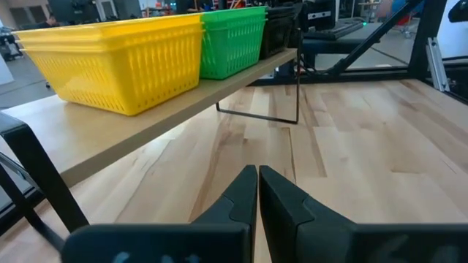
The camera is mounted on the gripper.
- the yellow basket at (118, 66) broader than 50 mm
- Yes.
